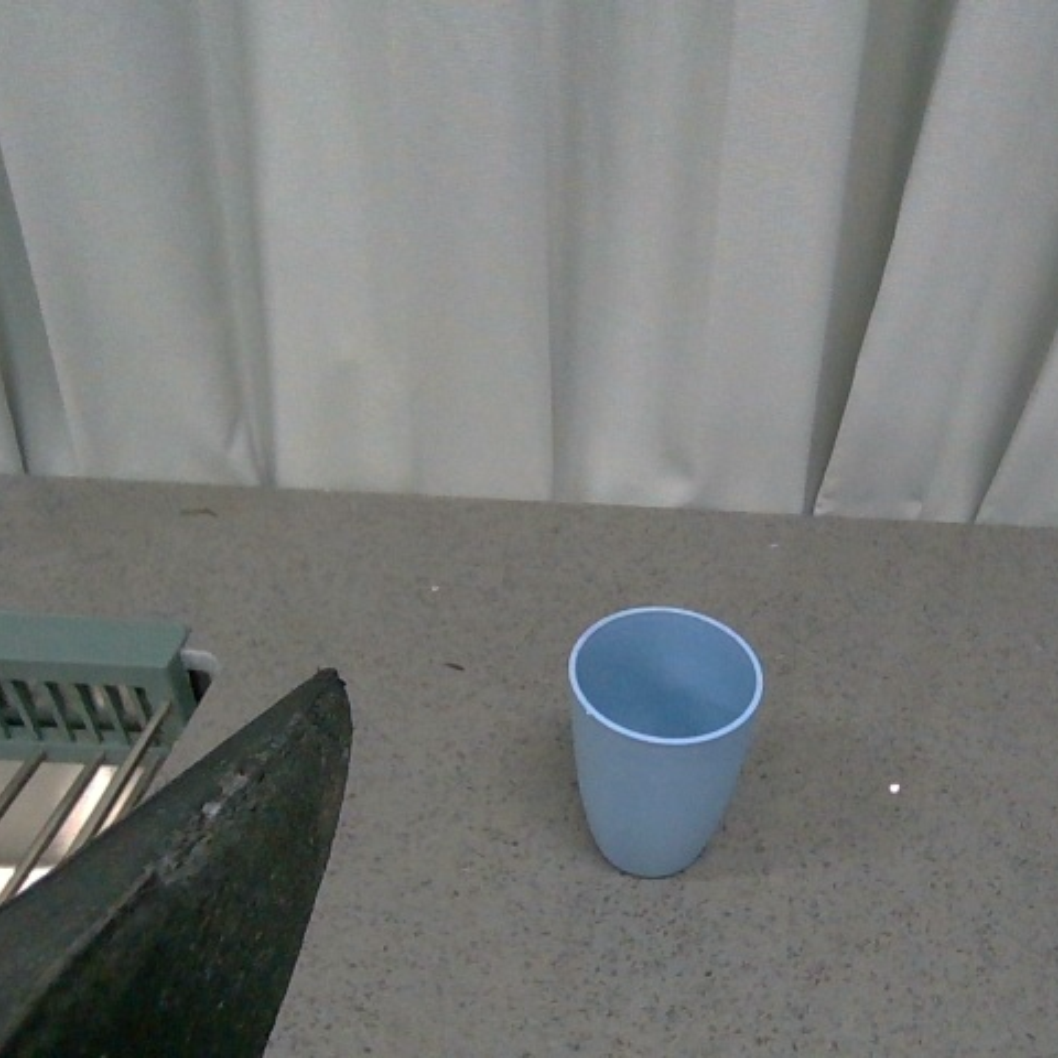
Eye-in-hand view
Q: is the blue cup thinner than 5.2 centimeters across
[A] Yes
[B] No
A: [B] No
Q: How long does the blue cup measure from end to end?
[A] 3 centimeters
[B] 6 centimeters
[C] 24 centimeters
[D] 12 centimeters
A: [D] 12 centimeters
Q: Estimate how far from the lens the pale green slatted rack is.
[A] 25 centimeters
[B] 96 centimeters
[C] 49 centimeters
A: [C] 49 centimeters
